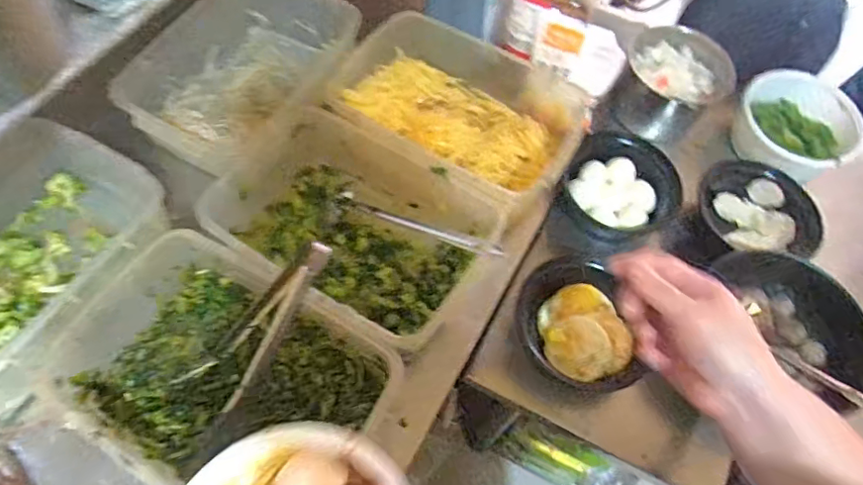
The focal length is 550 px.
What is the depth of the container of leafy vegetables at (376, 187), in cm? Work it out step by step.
Edges: (214, 182), (443, 322)
Physical size ~ 33.3 cm
Size in the image = sqrt((443 - 214)**2 + (322 - 182)**2) = 268 px
Depth = focal length * physical size / size in the image = 550 * 33.3 / 268 = 68.3 cm
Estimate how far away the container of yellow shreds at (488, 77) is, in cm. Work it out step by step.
Edges: (350, 53), (568, 162)
Physical size ~ 34.4 cm
Size in the image = sqrt((568 - 350)**2 + (162 - 53)**2) = 244 px
Depth = focal length * physical size / size in the image = 550 * 34.4 / 244 = 77.5 cm
